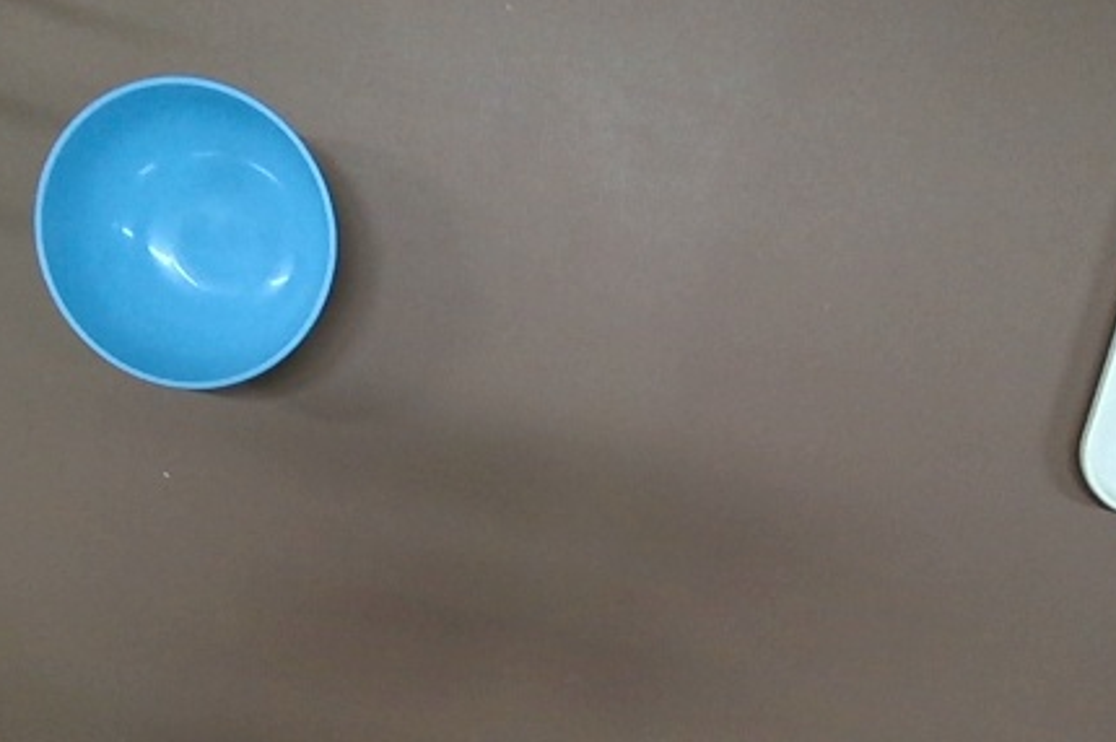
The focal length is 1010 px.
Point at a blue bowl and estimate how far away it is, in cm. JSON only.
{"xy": [182, 206], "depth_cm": 47.4}
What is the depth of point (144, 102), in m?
0.440
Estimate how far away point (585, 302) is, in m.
0.495
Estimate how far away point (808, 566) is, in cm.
52.0
